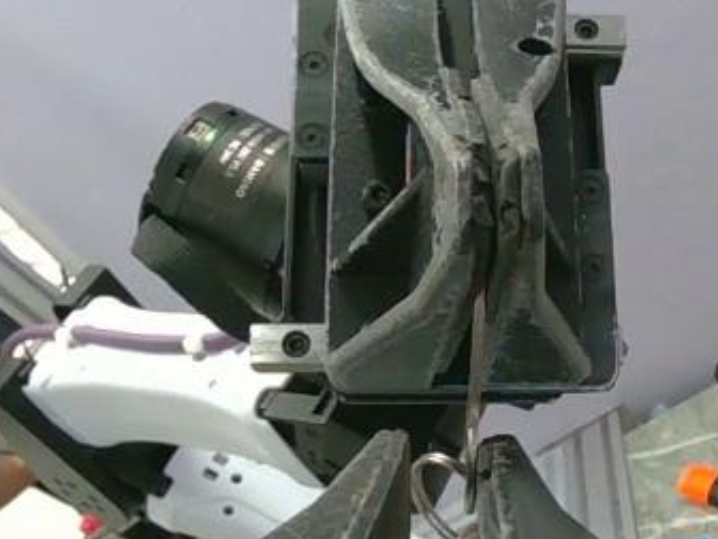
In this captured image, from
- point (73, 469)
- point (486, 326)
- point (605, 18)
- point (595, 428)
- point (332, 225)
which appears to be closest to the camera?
point (486, 326)

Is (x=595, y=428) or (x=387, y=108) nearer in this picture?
(x=387, y=108)

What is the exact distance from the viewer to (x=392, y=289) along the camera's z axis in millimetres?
188

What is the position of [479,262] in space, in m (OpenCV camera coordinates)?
(0.016, -0.001, 0.123)

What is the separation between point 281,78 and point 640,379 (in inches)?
15.27

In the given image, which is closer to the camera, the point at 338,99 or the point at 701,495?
the point at 338,99

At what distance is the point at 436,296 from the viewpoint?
5.28 inches

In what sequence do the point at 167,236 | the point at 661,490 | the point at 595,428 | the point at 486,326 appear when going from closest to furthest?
the point at 486,326
the point at 167,236
the point at 661,490
the point at 595,428

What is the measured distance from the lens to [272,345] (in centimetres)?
20.2

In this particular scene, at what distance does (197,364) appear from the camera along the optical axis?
409 millimetres

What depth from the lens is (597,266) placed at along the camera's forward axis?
197 mm

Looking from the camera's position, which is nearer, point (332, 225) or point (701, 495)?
point (332, 225)

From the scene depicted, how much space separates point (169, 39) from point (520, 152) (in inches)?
25.43

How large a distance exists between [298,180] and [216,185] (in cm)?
8.3

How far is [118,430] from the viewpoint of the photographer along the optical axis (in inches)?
18.20

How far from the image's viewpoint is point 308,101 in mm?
215

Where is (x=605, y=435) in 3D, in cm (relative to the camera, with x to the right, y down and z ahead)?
(21.9, 14.7, 79.7)

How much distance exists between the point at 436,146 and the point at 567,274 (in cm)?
6.8

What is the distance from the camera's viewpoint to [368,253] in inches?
7.19

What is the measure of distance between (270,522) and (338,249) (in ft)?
1.145

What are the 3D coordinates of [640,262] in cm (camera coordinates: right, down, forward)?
(22.5, -0.6, 72.3)

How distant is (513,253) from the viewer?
0.120 m

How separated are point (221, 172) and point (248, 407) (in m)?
0.119
